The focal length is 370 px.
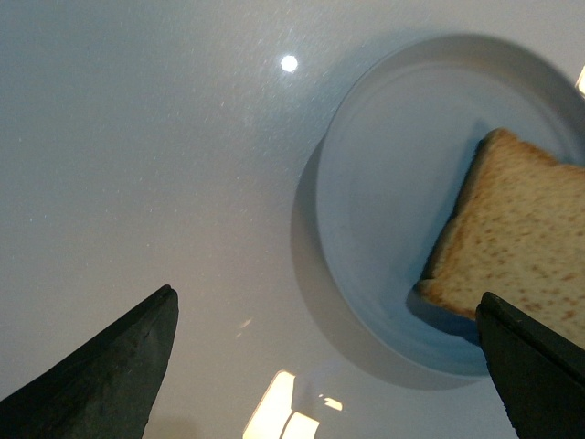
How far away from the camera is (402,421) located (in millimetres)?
221

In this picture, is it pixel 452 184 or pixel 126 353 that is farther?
pixel 452 184

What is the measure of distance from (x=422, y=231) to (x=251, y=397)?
14.0 cm

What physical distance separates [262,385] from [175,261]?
3.43 inches

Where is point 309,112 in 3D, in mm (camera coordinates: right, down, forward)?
(11, -68, 224)

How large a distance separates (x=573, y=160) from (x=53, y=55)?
0.32 m

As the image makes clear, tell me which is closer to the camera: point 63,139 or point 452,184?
point 63,139

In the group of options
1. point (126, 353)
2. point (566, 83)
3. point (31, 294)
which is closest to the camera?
point (126, 353)

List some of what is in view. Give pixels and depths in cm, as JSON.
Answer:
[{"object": "plate", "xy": [393, 183], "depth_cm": 22.3}, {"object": "bread", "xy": [521, 247], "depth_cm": 19.8}]

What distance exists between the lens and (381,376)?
22.0 cm

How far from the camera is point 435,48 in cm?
21.6

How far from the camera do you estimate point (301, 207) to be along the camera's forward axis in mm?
219

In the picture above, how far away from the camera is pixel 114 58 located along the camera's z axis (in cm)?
20.9

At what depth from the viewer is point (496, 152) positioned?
208 mm

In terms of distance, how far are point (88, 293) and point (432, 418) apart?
21.7cm

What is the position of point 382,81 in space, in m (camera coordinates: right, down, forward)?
(0.056, -0.088, 0.223)

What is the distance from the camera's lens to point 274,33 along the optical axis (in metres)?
0.23

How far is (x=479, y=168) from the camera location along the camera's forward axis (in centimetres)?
21.0
